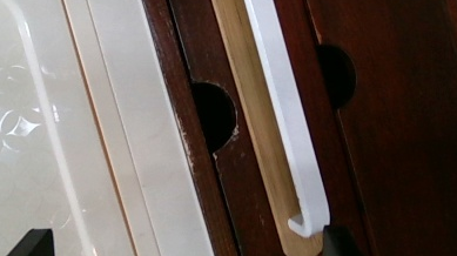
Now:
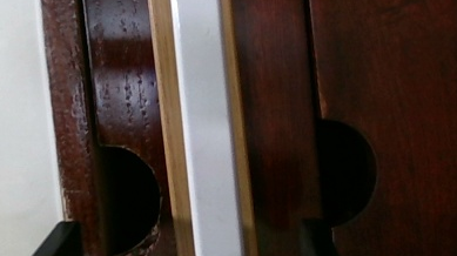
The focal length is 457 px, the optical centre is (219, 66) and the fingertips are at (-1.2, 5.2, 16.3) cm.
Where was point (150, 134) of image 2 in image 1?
[223, 70]
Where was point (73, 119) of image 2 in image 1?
[174, 68]
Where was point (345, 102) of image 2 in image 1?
[331, 32]
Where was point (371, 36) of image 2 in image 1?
out of view
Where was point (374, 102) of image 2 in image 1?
[346, 30]
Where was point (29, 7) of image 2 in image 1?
[135, 1]
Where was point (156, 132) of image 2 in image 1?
[226, 68]
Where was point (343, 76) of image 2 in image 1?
[326, 17]
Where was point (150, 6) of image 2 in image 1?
out of view
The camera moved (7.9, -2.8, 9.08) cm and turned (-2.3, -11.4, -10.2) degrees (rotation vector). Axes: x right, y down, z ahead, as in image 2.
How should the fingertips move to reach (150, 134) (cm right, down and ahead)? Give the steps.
Match in image 1: (223, 70)
Lens distortion: small
With the camera's turn undone = (223, 70) rotated by (2.3, 11.4, 10.2) degrees = (316, 60)
Disparity in x = 316 − 150 = 166 px
Pixels from centre = 316 − 219 = 97 px
Depth = (focal length × move right − pixels from centre × move ahead) / disparity = (457 × 7.9 − 97 × 9.08) / 166 = (3610.3 − 880.76) / 166 = 2729.54 / 166 = 16.4 cm
Right of the camera = (x − centre x) × depth / focal length = (150 − 219) × 16.4 / 457 = -2.5 cm
Down from the camera = (y − centre y) × depth / focal length = (134 − 66) × 16.4 / 457 = 2.4 cm
Offset = (right, down, depth) − fingertips = (-2.5, 2.4, 16.4) − (-1.2, 5.2, 16.3) = (-1.3, -2.8, 0.1) cm
Is that point where the fingertips would close? no
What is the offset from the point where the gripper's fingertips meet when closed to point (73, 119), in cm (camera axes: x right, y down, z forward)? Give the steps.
Match in image 1: (174, 68)
Lens distortion: small
With the camera's turn undone = (174, 68) rotated by (2.3, 11.4, 10.2) degrees = (267, 50)
Disparity in x = 267 − 73 = 194 px
Pixels from centre = 267 − 219 = 48 px
Depth = (focal length × move right − pixels from centre × move ahead) / disparity = (457 × 7.9 − 48 × 9.08) / 194 = (3610.3 − 435.84) / 194 = 3174.46 / 194 = 16.4 cm
Right of the camera = (x − centre x) × depth / focal length = (73 − 219) × 16.4 / 457 = -5.2 cm
Down from the camera = (y − centre y) × depth / focal length = (119 − 66) × 16.4 / 457 = 1.9 cm
Offset = (right, down, depth) − fingertips = (-5.2, 1.9, 16.4) − (-1.2, 5.2, 16.3) = (-4.0, -3.3, 0.1) cm
Is that point where the fingertips would close? no
